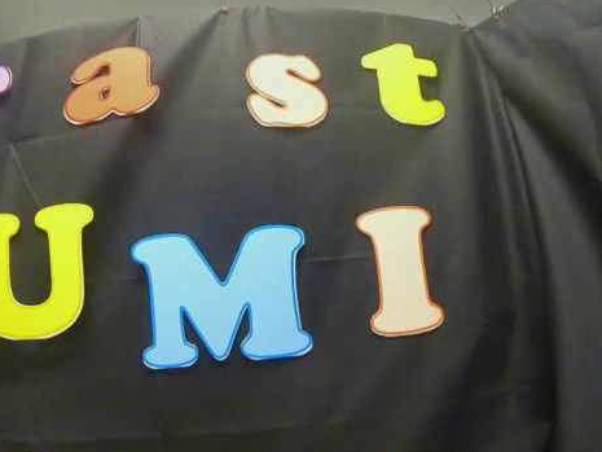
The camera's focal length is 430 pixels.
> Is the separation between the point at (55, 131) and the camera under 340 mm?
no
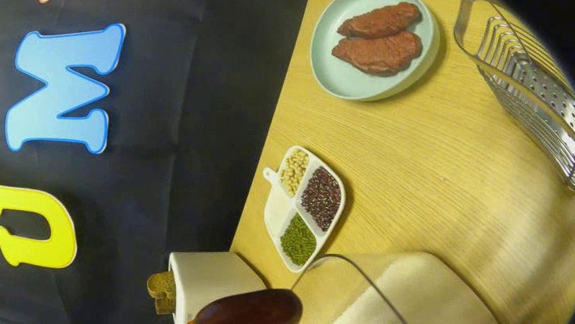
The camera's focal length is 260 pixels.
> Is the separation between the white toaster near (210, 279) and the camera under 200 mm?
no
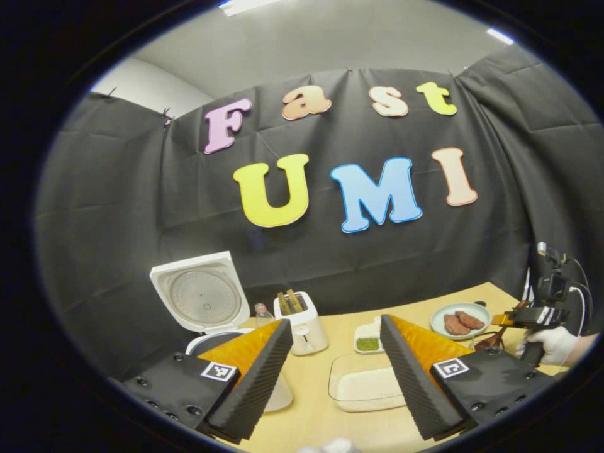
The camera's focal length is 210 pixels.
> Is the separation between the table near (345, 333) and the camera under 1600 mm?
yes
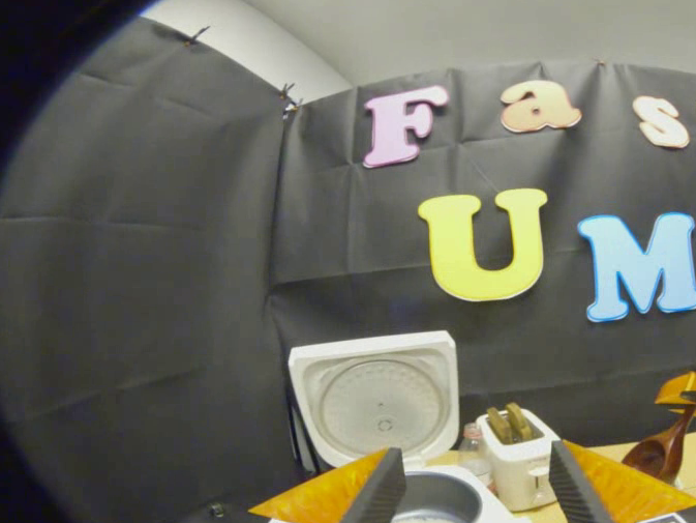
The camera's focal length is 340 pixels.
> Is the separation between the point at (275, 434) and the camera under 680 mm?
no
